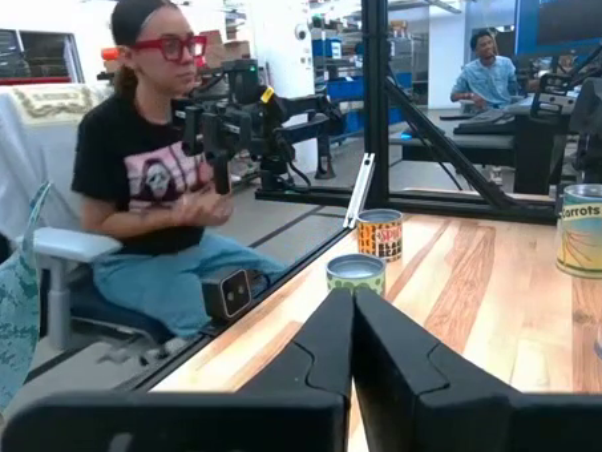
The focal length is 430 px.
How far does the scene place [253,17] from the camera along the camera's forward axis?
3791mm

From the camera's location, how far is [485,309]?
44.4 cm

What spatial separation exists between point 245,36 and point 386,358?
4183 mm

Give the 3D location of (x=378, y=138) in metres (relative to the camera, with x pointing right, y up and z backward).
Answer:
(0.143, 0.160, -0.794)

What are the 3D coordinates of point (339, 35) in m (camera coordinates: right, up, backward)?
(0.379, 1.853, -4.214)

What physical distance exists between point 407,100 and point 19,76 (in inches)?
163.64

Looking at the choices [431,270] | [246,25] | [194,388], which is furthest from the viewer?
[246,25]

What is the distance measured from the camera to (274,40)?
3775 mm

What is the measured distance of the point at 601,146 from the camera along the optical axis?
0.593 metres

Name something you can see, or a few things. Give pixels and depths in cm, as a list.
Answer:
- black shirt [157,178]: 94.3 cm

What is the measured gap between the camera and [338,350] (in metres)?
0.071

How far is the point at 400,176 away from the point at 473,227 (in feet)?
1.282

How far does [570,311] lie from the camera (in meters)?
0.427

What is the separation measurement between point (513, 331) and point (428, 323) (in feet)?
0.258

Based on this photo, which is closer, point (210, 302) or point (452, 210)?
point (210, 302)

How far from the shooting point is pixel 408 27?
419.6cm

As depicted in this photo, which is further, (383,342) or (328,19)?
(328,19)

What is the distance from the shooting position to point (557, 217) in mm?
671
